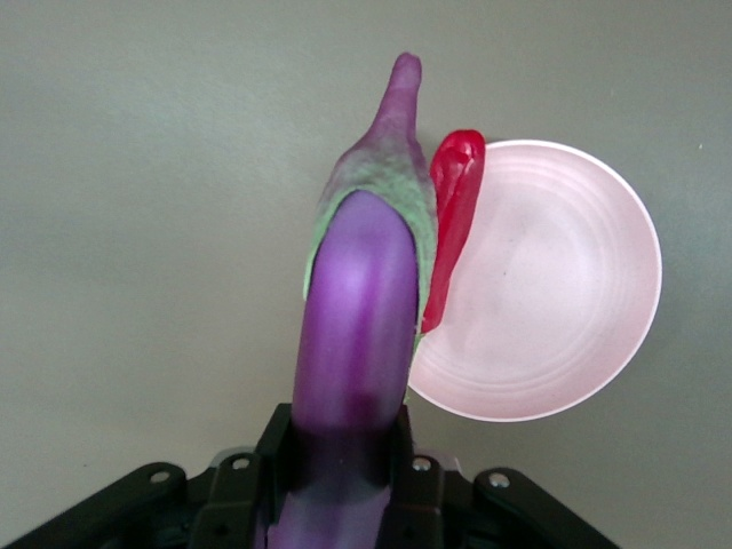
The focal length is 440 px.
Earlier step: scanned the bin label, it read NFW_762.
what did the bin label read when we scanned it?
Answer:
The bin label read NFW_762.
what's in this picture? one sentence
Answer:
A black gripper holds a purple eggplant next to a red chili pepper and a pale pink plate on a plain grey surface.
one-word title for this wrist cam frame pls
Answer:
Grasp
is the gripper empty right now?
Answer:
No, it has an eggplant between its jaws.
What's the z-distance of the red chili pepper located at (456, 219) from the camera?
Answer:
26.7 cm
